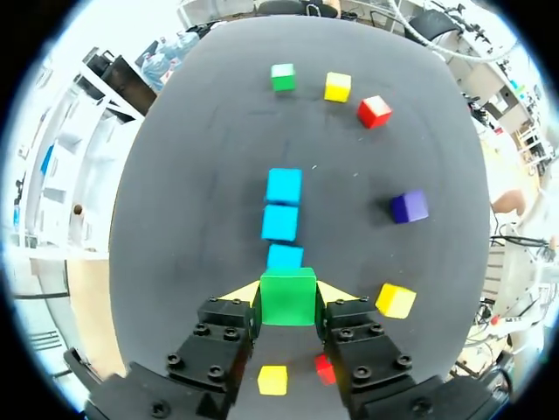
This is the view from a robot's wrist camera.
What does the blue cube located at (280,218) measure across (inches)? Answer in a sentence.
The blue cube located at (280,218) measures 1.2 inches across.
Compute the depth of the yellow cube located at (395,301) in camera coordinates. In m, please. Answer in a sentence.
The depth of the yellow cube located at (395,301) is 0.151 meters.
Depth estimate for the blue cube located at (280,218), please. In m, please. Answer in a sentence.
Measured from the camera, the blue cube located at (280,218) is 0.172 meters away.
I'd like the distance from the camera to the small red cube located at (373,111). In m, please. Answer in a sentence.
Relative to the camera, the small red cube located at (373,111) sits at a depth of 0.182 meters.
